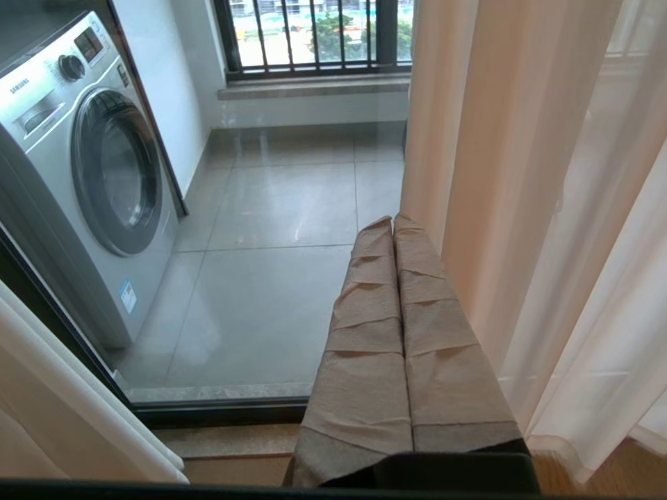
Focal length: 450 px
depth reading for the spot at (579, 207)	51cm
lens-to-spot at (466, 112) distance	42cm
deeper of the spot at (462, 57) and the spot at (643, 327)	the spot at (643, 327)
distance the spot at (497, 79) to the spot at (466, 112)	4cm
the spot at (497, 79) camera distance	40cm
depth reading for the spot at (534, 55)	39cm
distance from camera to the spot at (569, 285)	58cm
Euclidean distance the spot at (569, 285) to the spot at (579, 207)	12cm
